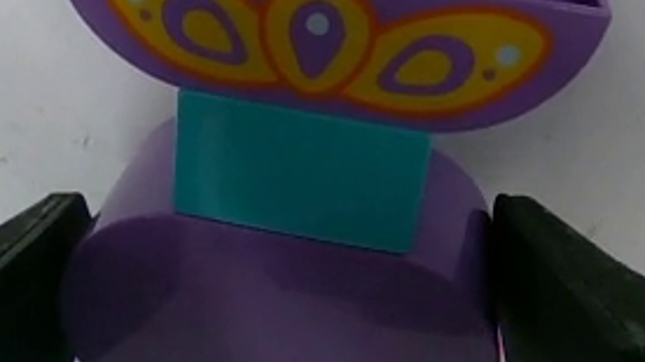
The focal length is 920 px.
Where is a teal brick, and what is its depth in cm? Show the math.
Pixel: (295, 166)
Edge pixels: (176, 151), (422, 195)
Size in the image = sqrt((422 - 176)**2 + (195 - 151)**2) = 250 px
True size ~ 3.1 cm
Distance = focal length * true size / size in the image = 920 * 3.1 / 250 = 11.4 cm
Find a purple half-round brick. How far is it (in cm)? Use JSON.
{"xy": [326, 24], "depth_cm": 10.0}
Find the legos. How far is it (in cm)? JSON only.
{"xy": [295, 246], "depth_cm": 12.0}
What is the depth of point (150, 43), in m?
0.11
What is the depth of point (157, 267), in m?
0.13
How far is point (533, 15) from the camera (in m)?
0.10
